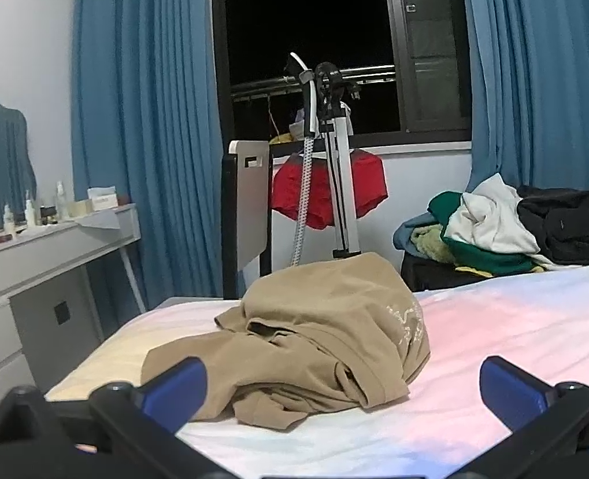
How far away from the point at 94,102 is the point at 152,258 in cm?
84.4

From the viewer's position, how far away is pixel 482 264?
1209 mm

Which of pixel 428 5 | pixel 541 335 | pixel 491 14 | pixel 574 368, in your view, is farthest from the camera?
pixel 428 5

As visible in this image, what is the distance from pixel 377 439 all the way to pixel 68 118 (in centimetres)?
218.5

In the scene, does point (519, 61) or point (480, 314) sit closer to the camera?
point (480, 314)

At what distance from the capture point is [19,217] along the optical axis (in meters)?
1.573

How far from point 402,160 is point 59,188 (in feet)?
4.924

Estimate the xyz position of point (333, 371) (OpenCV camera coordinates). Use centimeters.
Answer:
(3.9, 13.4, 42.3)

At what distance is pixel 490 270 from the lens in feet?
3.912

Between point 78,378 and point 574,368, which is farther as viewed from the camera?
point 78,378

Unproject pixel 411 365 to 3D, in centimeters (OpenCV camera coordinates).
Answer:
(13.0, 14.1, 45.3)

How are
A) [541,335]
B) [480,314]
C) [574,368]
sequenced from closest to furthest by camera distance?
1. [574,368]
2. [541,335]
3. [480,314]

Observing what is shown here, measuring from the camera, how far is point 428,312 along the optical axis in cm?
58.9

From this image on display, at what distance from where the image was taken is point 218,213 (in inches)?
74.11

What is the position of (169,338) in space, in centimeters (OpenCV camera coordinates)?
(-18.3, 14.0, 59.5)

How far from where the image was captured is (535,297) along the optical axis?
0.567m

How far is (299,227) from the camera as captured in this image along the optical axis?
1.266 metres

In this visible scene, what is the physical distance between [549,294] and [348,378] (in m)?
0.366

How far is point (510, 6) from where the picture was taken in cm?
142.5

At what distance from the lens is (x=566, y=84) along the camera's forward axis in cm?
144.8

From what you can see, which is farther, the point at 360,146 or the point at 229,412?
the point at 360,146

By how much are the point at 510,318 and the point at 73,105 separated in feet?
7.122

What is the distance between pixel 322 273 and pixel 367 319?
0.430 ft
